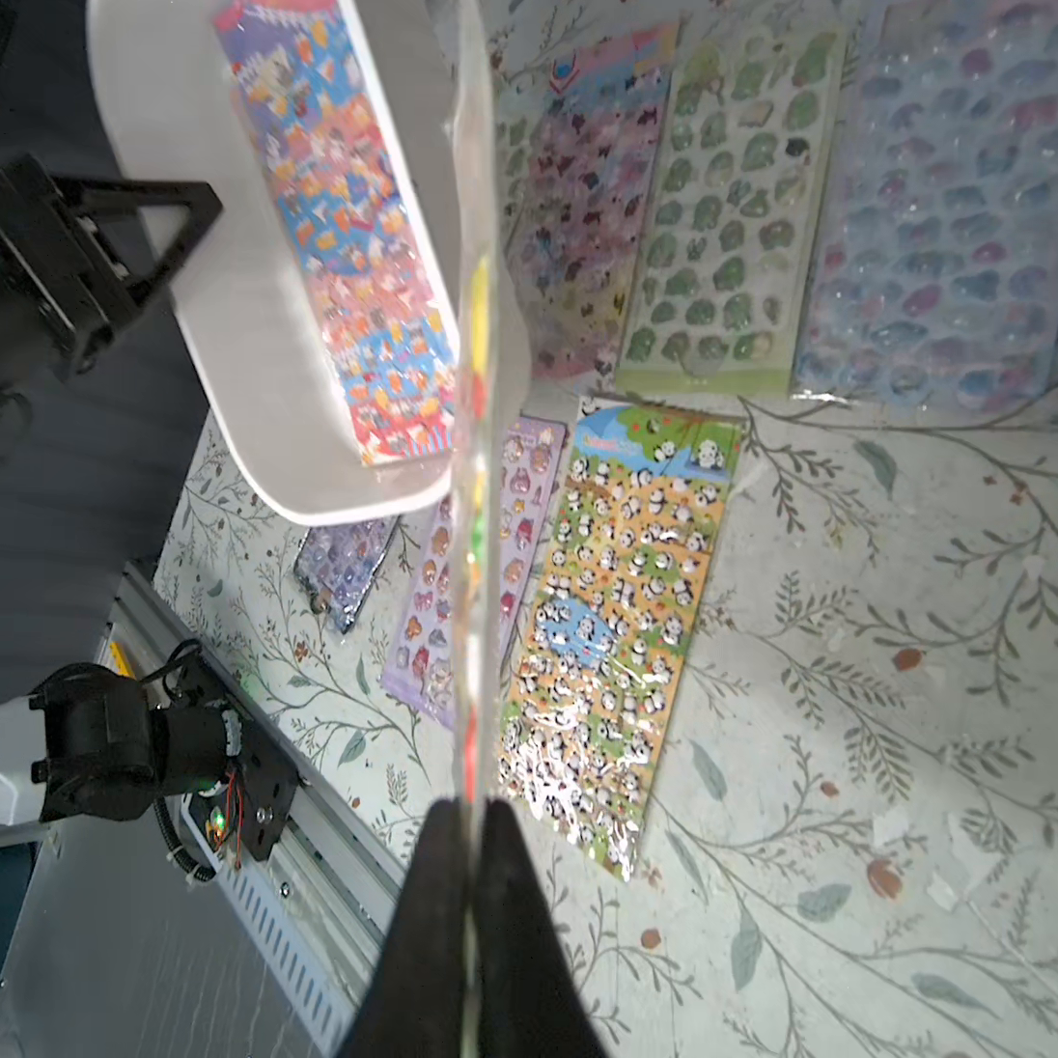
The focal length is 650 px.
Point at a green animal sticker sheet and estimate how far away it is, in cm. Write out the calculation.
Pixel: (742, 158)
Edge pixels: (701, 390), (765, 30)
Size in the image = sqrt((765 - 701)^2 + (390 - 30)^2) = 366 px
Physical size: about 19.6 cm
Depth = focal length * physical size / size in the image = 650 * 19.6 / 366 = 34.8 cm
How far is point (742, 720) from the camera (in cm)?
30.1
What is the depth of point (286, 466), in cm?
32.5
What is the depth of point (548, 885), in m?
0.343
